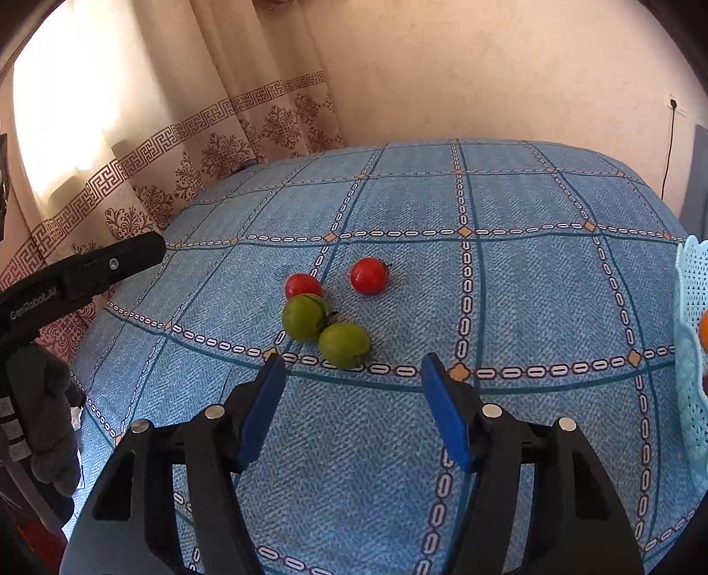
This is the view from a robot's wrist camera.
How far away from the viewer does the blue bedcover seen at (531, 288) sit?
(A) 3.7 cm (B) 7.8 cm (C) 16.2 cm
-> C
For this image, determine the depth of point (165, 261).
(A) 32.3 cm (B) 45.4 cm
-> A
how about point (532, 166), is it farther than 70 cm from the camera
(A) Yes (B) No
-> B
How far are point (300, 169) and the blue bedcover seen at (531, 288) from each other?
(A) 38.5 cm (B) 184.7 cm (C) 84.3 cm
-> A
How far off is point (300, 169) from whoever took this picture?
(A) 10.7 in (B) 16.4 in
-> B
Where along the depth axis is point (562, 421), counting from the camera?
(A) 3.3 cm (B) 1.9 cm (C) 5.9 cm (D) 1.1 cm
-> C
